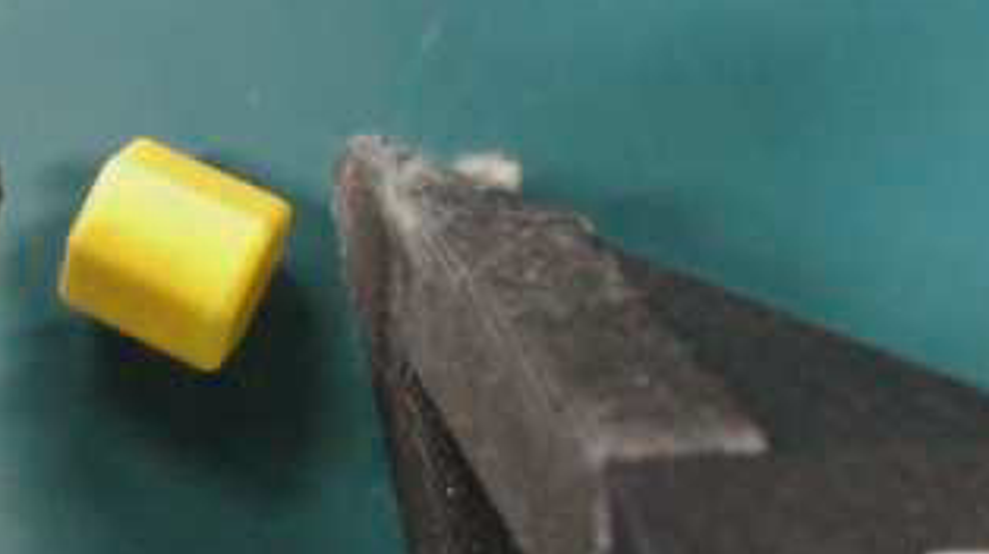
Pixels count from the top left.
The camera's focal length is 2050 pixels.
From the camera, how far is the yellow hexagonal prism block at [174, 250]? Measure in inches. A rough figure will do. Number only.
6
